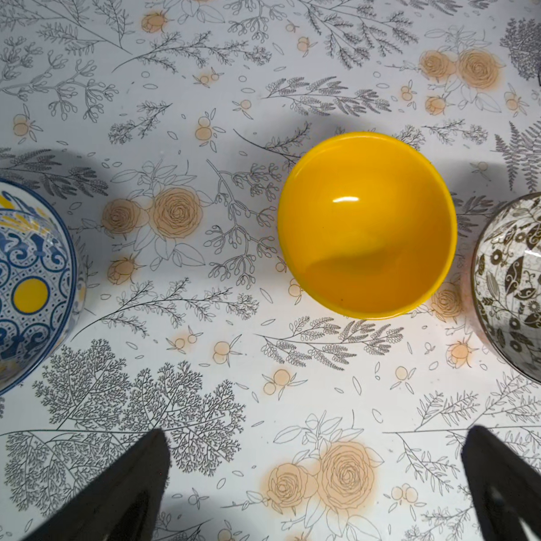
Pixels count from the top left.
- What's the approach-axis offset to the yellow bowl at 367,211 from the fingertips, in centimeters?
= 16.2
- how far left or right do the fingers have to go to be in line with the yellow bowl at 367,211
Report lengths in centimeters.
= right 4.1
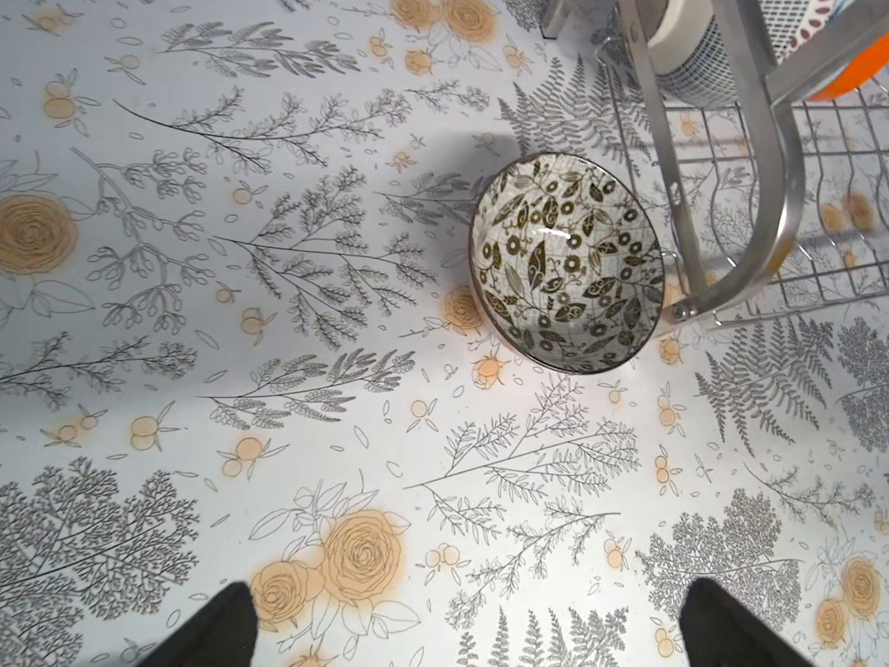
- What's the approach-axis offset to the dark floral bowl at 564,240 from the fingertips, in centimeters?
= 22.4
- how far left or right do the fingers have to go to be in line with the rack at 773,245
Report lengths in centimeters.
= right 13.0
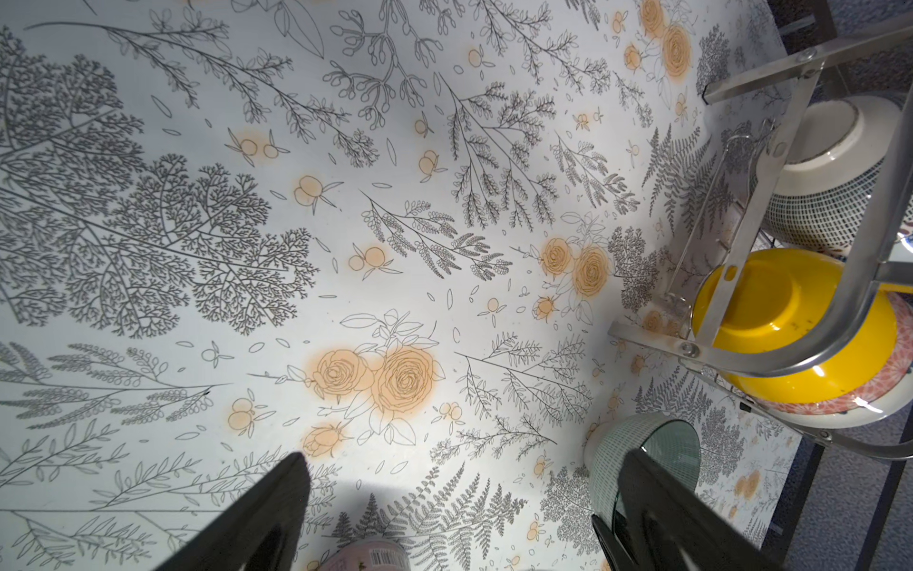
- What's the approach-axis offset to the yellow bowl at 787,282 from the fingertips, in centimeters?
= 12.8
- how far left or right do the fingers have to go to be in line with the yellow bowl at 787,282
Report lengths in centimeters.
= right 21.7
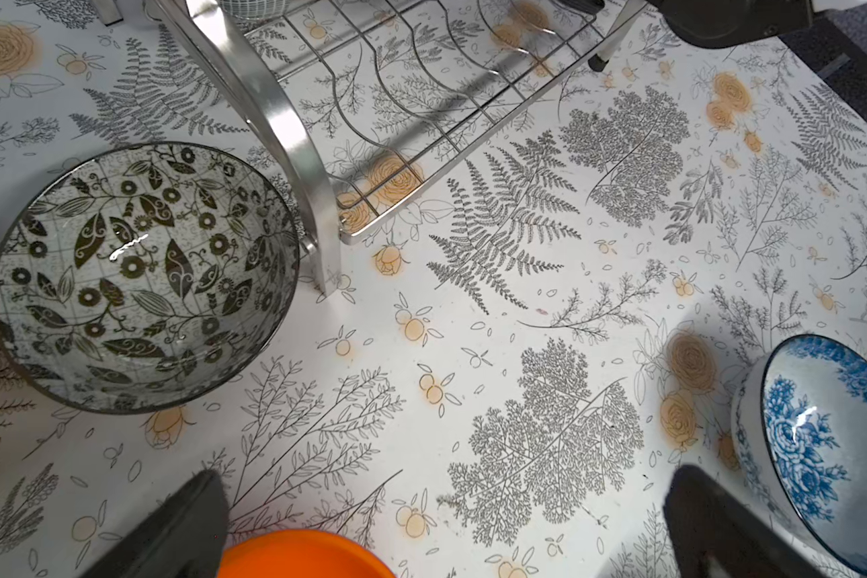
- What's the approach-axis offset to the dark floral bowl at 150,257 from the fingertips, in centimeters?
= 15.0
- how far left or right do the fingers have to go to be in line with the dark floral bowl at 150,257
Report lengths in centimeters.
= left 15.7
